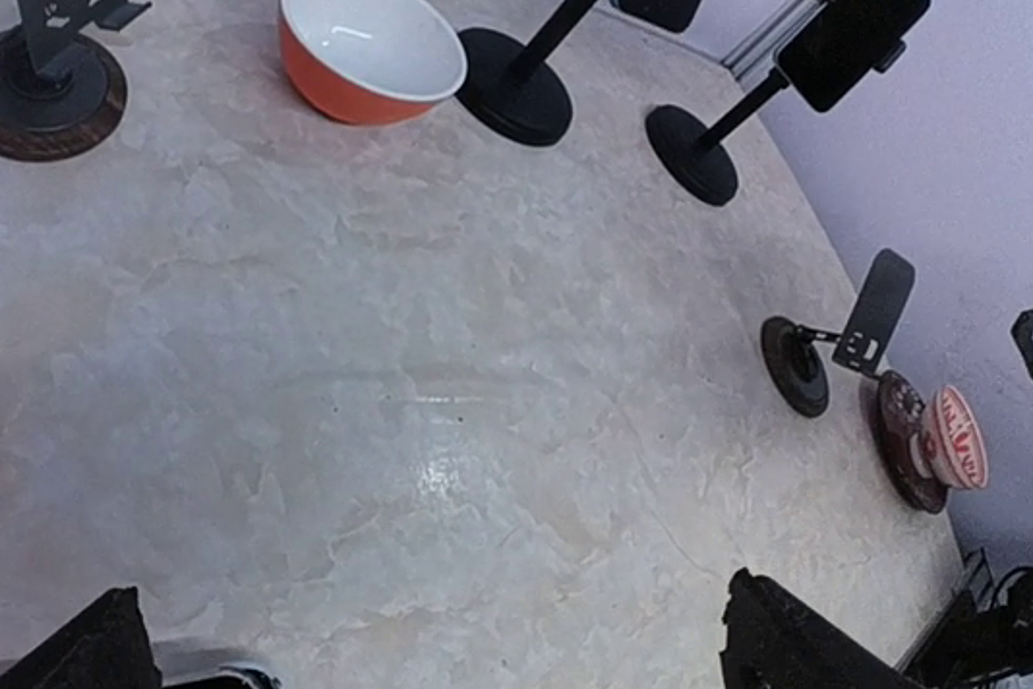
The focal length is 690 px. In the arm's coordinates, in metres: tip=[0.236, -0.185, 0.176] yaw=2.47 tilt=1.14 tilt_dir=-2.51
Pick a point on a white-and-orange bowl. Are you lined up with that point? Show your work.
White-and-orange bowl: pixel (374, 57)
Going straight down, the gripper lands at: (218, 666)
Error right in the image ≈ 0.043 m
Error up in the image ≈ 0.343 m
Image right, in the arm's axes = (cos(yaw), sin(yaw)) = (cos(2.47), sin(2.47)) = (-0.783, 0.622)
Image up, in the arm's axes = (-sin(yaw), cos(yaw)) = (-0.622, -0.783)
Move = error right · image right + error up · image up = 0.043 · (-0.783, 0.622) + 0.343 · (-0.622, -0.783) = (-0.247, -0.242) m
New position = tip + move = (0.236, -0.185) + (-0.247, -0.242) = (-0.011, -0.427) m
Length of the move = √((-0.247)² + (-0.242)²) = 0.346 m
Lined up (within 0.02 m)? 0.346 ≥ 0.02, so no
